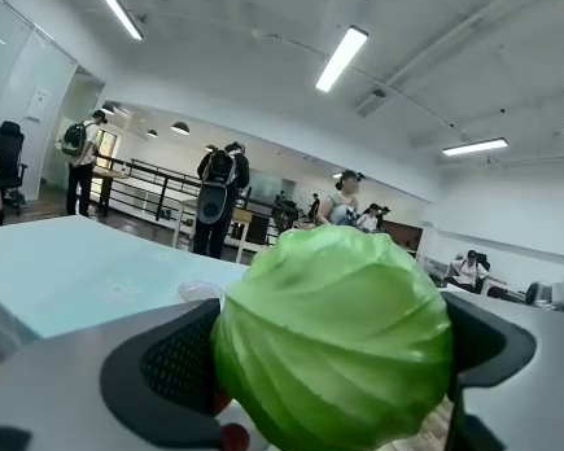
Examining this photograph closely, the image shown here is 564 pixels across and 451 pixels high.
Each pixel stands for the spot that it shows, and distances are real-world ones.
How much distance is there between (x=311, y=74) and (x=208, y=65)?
1.949 metres

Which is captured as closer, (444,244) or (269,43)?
(269,43)

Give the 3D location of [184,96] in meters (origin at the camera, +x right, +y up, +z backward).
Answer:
(-1.861, 2.249, -3.052)

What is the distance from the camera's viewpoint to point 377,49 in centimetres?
182.9

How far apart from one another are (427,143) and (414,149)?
1.234 feet

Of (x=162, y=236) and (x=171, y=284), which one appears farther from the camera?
(x=162, y=236)

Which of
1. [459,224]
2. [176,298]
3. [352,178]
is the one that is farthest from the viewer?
[459,224]

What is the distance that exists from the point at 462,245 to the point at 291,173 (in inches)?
215.46

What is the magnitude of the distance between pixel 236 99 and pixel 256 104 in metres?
0.366

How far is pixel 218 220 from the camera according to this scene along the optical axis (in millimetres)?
2256

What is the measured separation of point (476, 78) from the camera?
52.57 inches

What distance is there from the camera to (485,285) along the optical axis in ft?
7.849

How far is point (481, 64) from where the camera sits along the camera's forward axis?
1.107 m

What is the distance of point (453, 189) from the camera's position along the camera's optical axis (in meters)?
3.599

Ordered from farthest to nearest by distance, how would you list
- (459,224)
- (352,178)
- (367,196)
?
(367,196)
(459,224)
(352,178)

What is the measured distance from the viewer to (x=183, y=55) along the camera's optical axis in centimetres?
284.1

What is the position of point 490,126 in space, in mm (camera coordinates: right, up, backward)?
(3464, 1664, -1873)

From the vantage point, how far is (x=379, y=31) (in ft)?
5.071

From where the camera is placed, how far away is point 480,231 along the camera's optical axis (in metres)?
2.809

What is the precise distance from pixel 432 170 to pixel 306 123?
11.211ft

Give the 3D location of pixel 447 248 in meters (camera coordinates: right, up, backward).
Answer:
(3.883, -0.641, -3.609)

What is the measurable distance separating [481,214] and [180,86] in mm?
6567

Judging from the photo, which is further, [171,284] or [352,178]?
[352,178]
